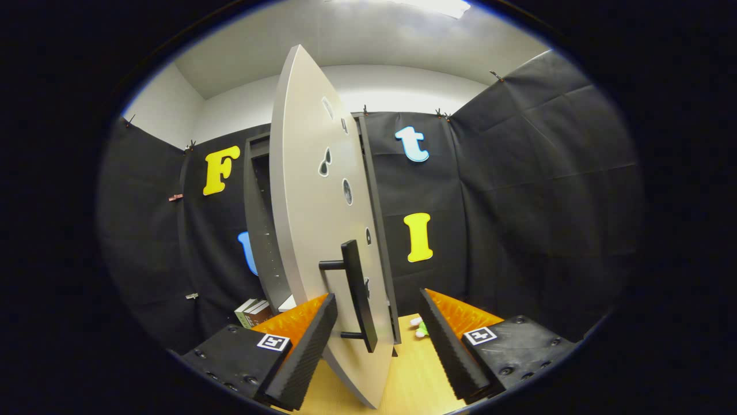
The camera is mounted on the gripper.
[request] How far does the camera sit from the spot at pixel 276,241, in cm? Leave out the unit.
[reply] 57.1
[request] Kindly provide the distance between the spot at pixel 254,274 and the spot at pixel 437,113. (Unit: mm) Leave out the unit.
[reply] 1582
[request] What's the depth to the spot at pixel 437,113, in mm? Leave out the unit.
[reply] 1090
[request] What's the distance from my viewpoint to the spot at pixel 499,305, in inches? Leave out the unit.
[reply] 31.5
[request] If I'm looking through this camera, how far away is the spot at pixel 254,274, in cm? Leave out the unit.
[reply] 74.7
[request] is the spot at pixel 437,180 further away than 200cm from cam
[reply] Nope
